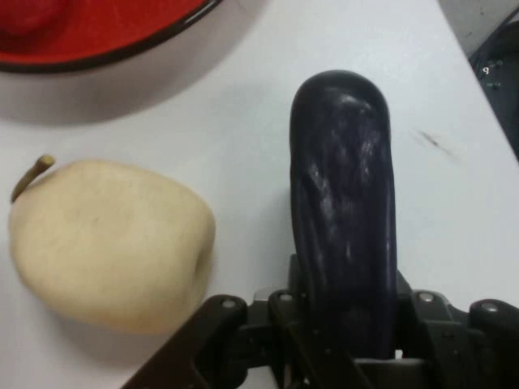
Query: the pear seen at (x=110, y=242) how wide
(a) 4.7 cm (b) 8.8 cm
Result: b
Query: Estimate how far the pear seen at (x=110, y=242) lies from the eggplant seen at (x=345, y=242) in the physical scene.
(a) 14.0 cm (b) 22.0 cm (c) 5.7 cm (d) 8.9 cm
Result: d
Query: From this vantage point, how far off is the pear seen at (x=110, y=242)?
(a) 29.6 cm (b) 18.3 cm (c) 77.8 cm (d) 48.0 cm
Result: b
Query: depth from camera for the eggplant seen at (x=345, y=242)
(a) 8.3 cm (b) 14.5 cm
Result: b
